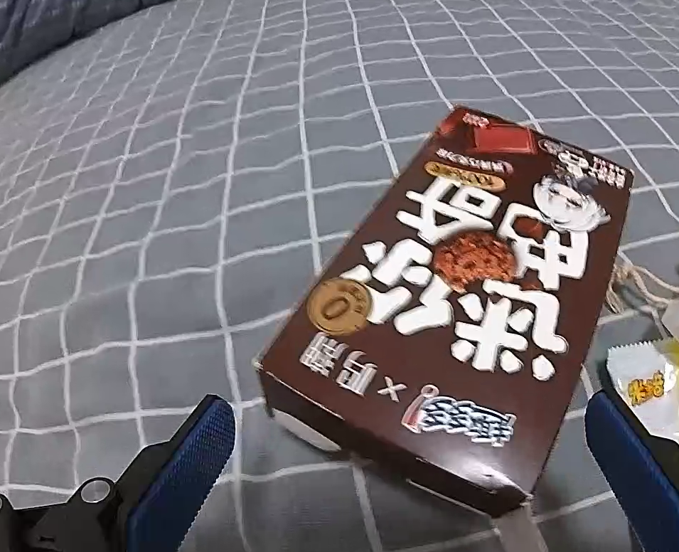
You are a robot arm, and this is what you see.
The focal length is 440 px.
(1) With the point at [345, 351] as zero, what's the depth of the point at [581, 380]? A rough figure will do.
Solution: 25 mm
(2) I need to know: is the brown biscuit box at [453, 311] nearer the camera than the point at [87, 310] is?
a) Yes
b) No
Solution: a
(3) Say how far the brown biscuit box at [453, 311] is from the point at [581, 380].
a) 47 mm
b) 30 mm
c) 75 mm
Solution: c
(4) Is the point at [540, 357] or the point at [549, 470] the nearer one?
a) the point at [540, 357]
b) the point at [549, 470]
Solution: a
